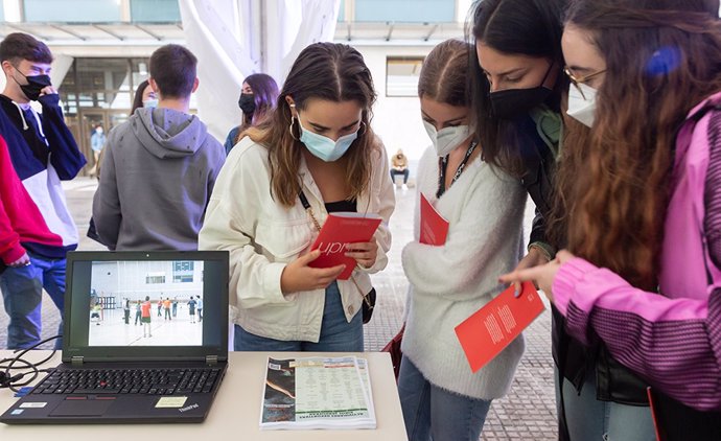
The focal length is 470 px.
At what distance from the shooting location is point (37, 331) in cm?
216

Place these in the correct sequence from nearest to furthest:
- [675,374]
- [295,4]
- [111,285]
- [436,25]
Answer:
[675,374]
[111,285]
[295,4]
[436,25]

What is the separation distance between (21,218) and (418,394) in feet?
6.08

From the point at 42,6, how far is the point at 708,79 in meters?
6.34

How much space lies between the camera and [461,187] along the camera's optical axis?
1.12 metres

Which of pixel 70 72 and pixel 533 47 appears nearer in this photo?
pixel 533 47

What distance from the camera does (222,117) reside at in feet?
7.16

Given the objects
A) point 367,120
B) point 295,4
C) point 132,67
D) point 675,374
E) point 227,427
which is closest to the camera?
point 675,374

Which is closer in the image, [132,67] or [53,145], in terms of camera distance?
[53,145]

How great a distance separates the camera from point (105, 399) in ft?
3.03

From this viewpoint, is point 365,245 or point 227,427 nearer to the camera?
point 227,427

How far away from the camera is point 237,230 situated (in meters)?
1.19

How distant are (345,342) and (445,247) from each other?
40cm

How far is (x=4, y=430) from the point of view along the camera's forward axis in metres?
0.86

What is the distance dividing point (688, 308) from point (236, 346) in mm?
1074

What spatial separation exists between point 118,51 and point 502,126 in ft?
40.2

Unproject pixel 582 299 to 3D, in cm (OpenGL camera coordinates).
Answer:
(34, -12, -73)

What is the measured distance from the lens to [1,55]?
2092 millimetres

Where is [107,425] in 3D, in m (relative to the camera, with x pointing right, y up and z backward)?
(-0.47, -0.38, -0.87)

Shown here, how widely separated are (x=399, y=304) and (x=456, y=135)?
2.56 m

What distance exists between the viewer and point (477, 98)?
1.11m

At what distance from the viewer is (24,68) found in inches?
82.0

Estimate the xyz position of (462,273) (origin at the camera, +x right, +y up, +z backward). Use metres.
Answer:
(0.24, -0.12, -1.09)
